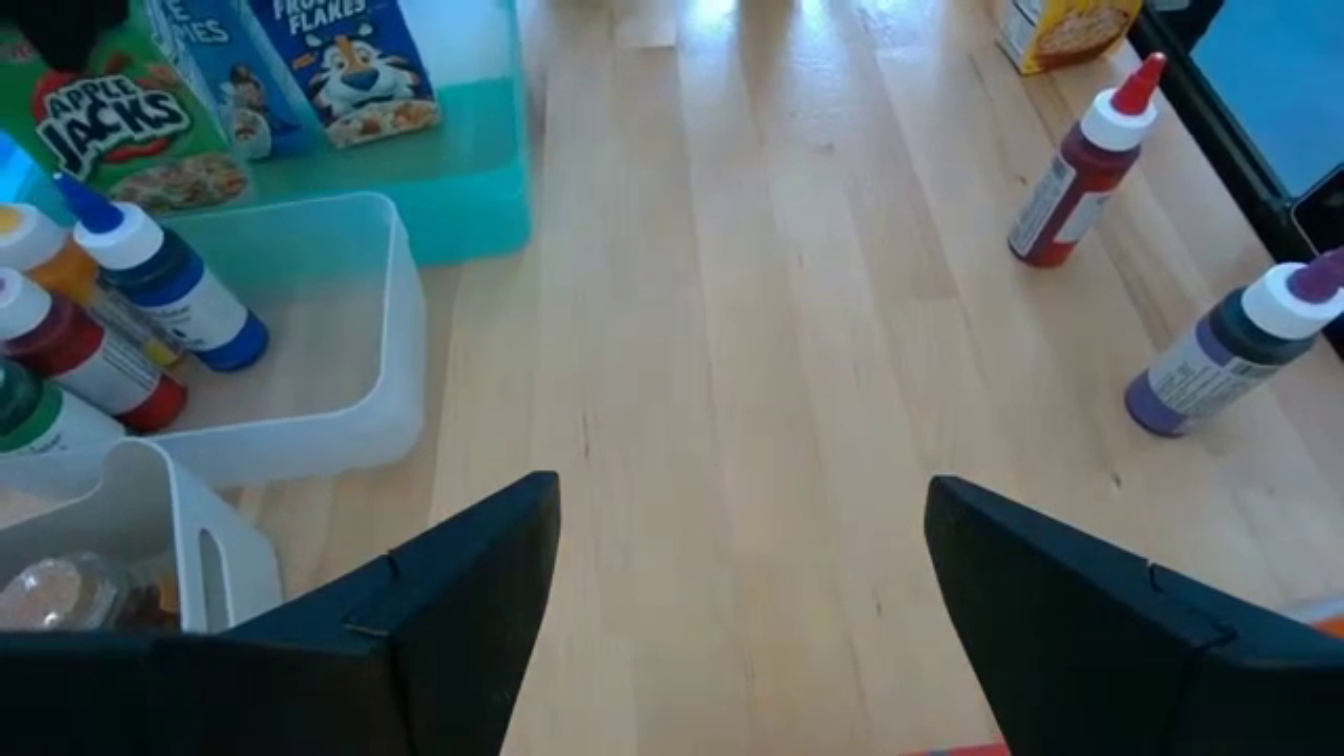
**What's the depth of the white cap near (26, 301) in this frame in centimeters? Reply in plain English.**
The white cap near (26, 301) appears at a camera distance of 27.3 centimetres.

**What's the depth of the blue bottle near (156, 271) in this frame in centimeters? Reply in plain English.**
The blue bottle near (156, 271) appears at a camera distance of 29.8 centimetres.

**What's the depth of the box near (1057, 32) in this frame in centimeters? Reply in plain English.**
The box near (1057, 32) appears at a camera distance of 44.6 centimetres.

